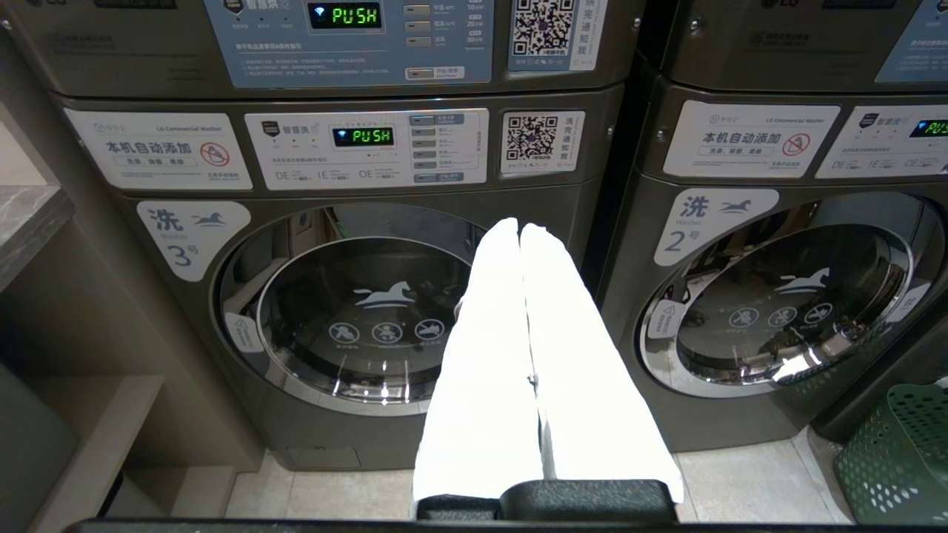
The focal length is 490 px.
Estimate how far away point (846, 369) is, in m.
1.070
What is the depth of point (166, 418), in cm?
102.8
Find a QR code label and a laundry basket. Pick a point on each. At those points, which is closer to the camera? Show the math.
QR code label: pixel (541, 132), depth: about 60.3 cm
Laundry basket: pixel (890, 465), depth: about 105.0 cm
Depths: 60.3 < 105.0
Answer: QR code label
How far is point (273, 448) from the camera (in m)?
1.151
